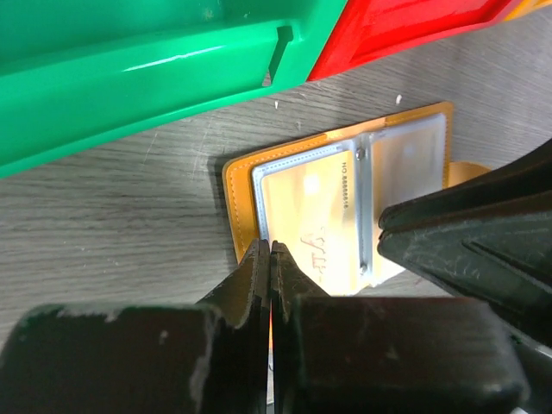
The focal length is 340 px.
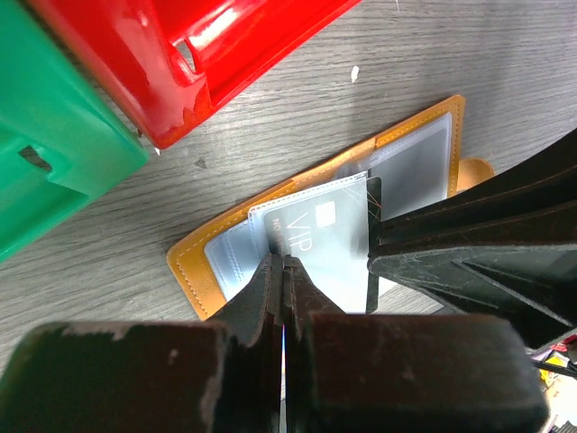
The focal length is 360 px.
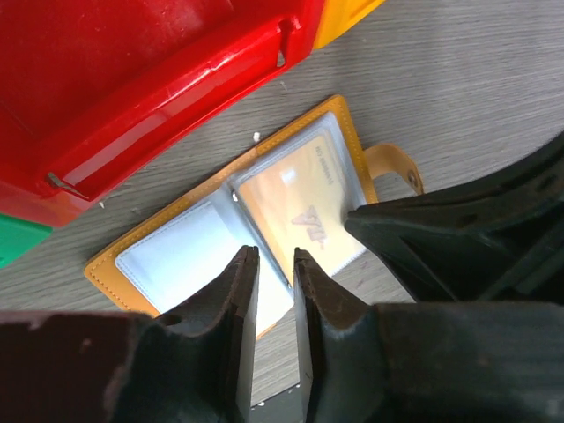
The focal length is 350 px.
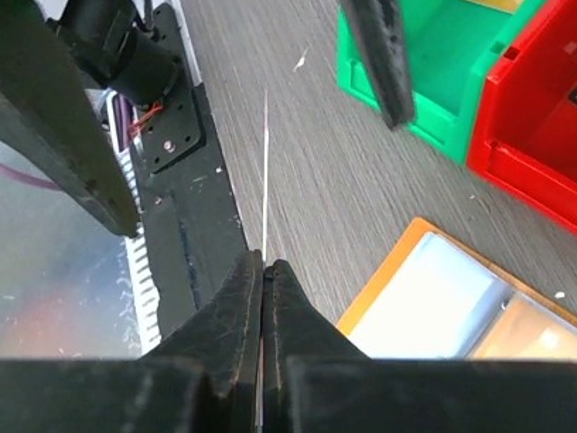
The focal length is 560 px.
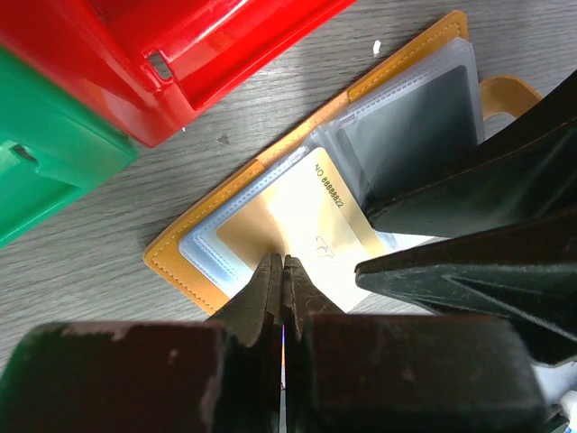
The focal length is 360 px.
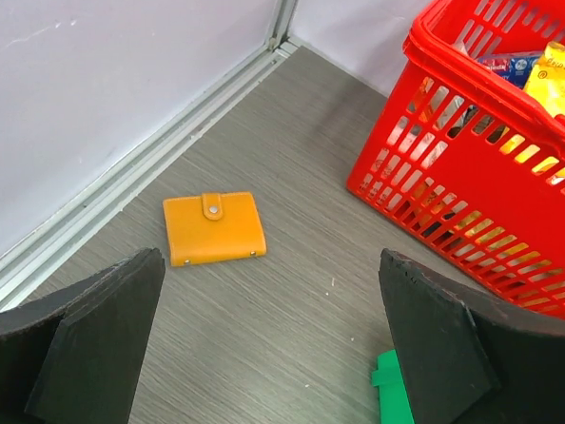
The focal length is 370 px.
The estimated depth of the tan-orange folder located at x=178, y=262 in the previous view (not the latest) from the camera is 14 centimetres.
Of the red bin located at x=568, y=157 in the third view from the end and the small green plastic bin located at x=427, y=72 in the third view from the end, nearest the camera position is the red bin.
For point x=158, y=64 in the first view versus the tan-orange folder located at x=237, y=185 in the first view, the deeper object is the tan-orange folder located at x=237, y=185 in the first view.
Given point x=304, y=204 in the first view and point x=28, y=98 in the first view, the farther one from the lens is point x=304, y=204 in the first view.
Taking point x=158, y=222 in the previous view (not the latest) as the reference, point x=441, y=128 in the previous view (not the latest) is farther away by 2 centimetres.
